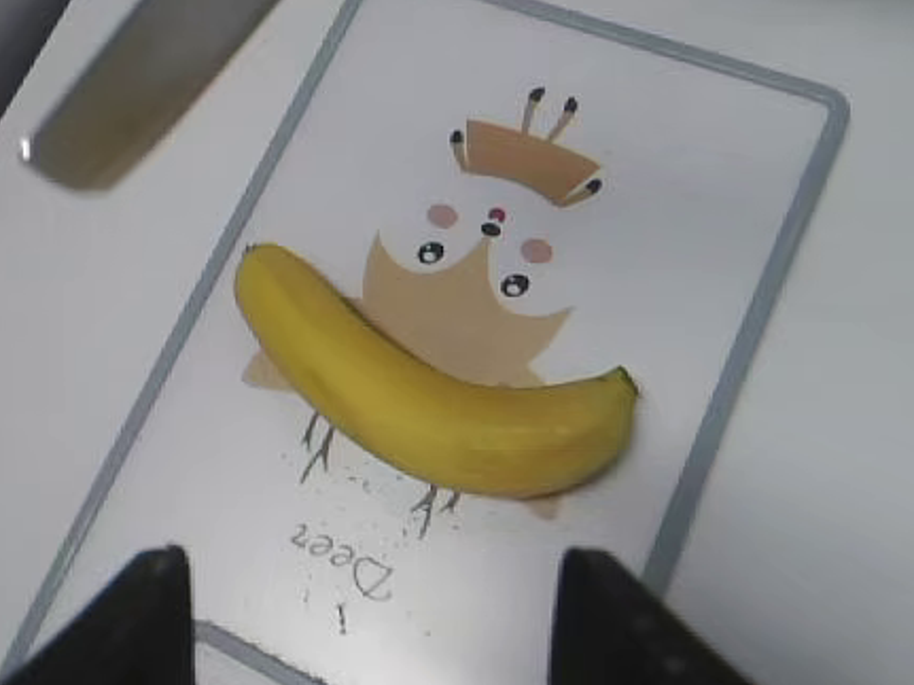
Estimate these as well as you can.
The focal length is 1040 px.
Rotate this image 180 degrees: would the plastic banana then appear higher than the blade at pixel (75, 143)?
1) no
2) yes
2
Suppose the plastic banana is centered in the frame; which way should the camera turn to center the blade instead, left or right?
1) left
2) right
1
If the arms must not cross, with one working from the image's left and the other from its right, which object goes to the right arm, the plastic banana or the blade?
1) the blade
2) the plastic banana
2
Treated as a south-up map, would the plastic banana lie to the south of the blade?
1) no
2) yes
1
